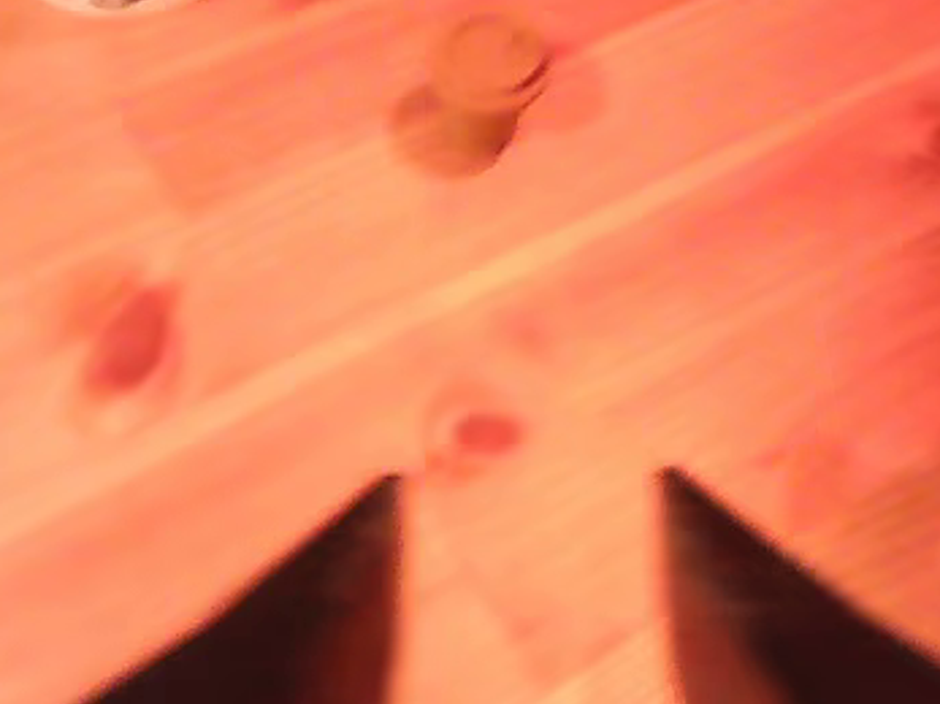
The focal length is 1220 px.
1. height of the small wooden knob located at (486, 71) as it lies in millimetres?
About 33 mm
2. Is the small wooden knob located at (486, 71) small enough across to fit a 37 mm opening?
Yes
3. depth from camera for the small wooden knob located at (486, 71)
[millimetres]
About 295 mm
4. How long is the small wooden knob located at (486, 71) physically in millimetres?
About 46 mm
